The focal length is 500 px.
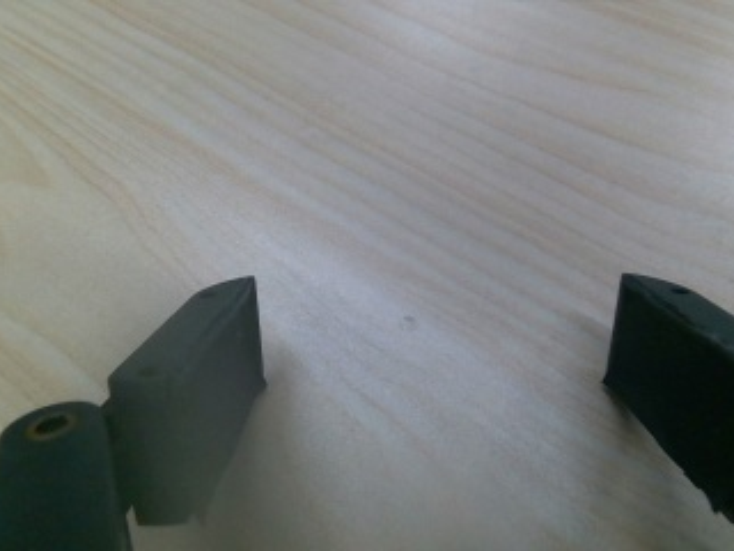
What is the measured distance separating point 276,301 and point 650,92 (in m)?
0.119

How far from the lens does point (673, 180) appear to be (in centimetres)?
12.2

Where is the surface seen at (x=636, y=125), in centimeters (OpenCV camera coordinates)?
(7.4, -4.1, 13.2)

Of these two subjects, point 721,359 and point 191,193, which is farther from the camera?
point 191,193

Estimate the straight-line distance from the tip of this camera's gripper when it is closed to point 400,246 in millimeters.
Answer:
18

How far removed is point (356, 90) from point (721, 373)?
117 mm

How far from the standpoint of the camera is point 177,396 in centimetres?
6.1

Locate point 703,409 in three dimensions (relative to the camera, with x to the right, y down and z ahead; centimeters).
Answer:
(4.8, 1.9, 6.8)

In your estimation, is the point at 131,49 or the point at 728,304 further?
the point at 131,49

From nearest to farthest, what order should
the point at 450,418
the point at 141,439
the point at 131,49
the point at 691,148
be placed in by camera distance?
the point at 141,439 → the point at 450,418 → the point at 691,148 → the point at 131,49

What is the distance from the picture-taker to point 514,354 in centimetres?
10.5

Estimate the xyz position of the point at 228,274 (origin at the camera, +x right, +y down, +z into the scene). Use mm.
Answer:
(-33, 0, 120)

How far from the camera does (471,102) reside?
0.460 ft

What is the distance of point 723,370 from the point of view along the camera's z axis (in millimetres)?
64

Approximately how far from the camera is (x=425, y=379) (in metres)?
0.104

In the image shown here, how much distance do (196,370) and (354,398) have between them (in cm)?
4.5

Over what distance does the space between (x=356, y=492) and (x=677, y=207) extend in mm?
101

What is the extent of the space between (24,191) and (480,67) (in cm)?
13.2

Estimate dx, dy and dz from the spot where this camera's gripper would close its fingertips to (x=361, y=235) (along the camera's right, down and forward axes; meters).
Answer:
(-0.016, -0.018, 0.010)

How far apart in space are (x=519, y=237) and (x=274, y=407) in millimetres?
68

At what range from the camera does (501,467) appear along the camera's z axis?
9.5cm

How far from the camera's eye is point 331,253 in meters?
0.120

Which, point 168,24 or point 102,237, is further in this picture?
point 168,24

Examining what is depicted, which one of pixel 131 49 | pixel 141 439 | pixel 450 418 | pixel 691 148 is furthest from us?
pixel 131 49

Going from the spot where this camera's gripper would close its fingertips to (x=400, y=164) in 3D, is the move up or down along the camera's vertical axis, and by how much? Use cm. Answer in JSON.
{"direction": "up", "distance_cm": 3.8}

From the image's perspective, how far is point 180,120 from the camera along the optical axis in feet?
0.476

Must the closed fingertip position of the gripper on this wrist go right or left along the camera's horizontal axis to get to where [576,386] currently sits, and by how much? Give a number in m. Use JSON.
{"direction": "right", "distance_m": 0.029}
